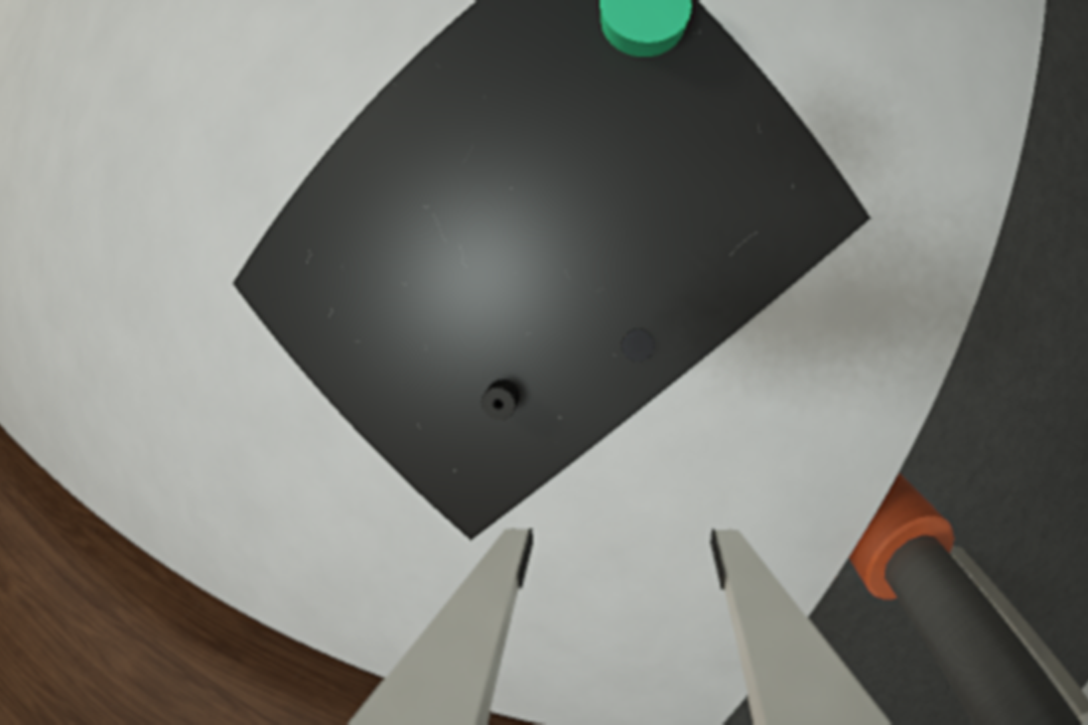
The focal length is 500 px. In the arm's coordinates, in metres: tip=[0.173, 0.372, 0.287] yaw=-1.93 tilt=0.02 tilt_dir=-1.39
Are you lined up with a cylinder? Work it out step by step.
Cylinder: pixel (643, 25)
Going straight down, the gripper lands at: (616, 355)
Error right in the picture ≈ 0.015 m
Error up in the picture ≈ 0.199 m
Picture right, in the arm's axes = (cos(yaw), sin(yaw)) = (cos(-1.93), sin(-1.93)) = (-0.352, -0.936)
Picture up, in the arm's axes = (-sin(yaw), cos(yaw)) = (0.936, -0.352)
Move = error right × picture right + error up × picture up = 0.015 × (-0.352, -0.936) + 0.199 × (0.936, -0.352) = (0.181, -0.084) m
New position = tip + move = (0.173, 0.372) + (0.181, -0.084) = (0.354, 0.288) m
Length of the move = √(0.181² + (-0.084)²) = 0.200 m
Lined up (within 0.02 m)? 0.200 ≥ 0.02, so no
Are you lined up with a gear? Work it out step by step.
Gear: pixel (498, 405)
Going straight down, the gripper lands at: (616, 355)
Error right in the picture ≈ -0.075 m
Error up in the picture ≈ -0.030 m
Picture right, in the arm's axes = (cos(yaw), sin(yaw)) = (cos(-1.93), sin(-1.93)) = (-0.352, -0.936)
Picture up, in the arm's axes = (-sin(yaw), cos(yaw)) = (0.936, -0.352)
Move = error right × picture right + error up × picture up = -0.075 × (-0.352, -0.936) + (-0.030) × (0.936, -0.352) = (-0.002, 0.081) m
New position = tip + move = (0.173, 0.372) + (-0.002, 0.081) = (0.171, 0.453) m
Length of the move = √((-0.002)² + 0.081²) = 0.081 m
Lined up (within 0.02 m)? 0.081 ≥ 0.02, so no
